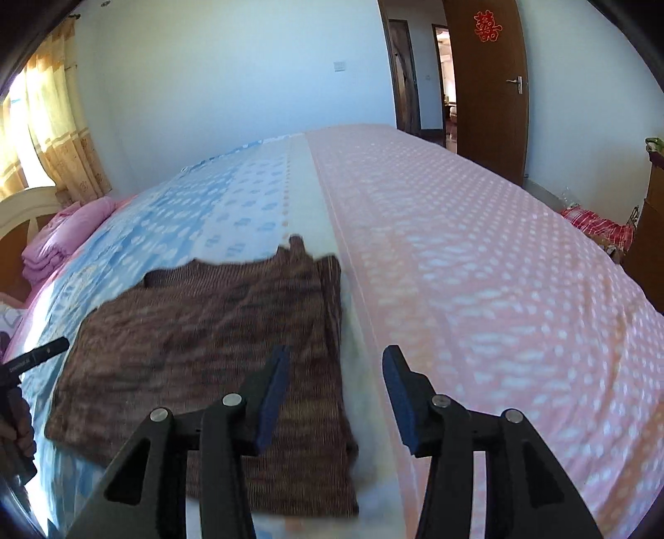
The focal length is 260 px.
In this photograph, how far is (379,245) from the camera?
28.6 centimetres

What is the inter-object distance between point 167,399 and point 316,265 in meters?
0.190

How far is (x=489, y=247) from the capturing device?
250 mm

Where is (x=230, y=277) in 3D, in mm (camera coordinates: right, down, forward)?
(-116, -9, 269)

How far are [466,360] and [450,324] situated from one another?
3.5 cm

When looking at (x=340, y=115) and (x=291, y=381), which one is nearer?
(x=291, y=381)

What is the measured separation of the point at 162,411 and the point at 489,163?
2.684m

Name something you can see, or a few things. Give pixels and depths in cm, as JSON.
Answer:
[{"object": "brown sweater", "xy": [216, 352], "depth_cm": 20.0}, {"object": "bed", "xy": [477, 269], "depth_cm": 22.8}]

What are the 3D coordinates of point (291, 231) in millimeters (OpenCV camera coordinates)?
(-60, -75, 345)

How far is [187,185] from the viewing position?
747mm

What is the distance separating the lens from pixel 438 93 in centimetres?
291.9

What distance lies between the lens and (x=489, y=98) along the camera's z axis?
1.461 meters

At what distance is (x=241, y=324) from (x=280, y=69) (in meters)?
2.163

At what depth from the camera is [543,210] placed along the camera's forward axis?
11.81 inches

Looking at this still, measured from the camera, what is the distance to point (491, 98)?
1.442m

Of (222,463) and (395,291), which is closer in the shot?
(222,463)

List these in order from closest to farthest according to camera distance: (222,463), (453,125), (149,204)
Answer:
(222,463) → (149,204) → (453,125)

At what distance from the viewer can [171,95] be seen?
4.421 ft
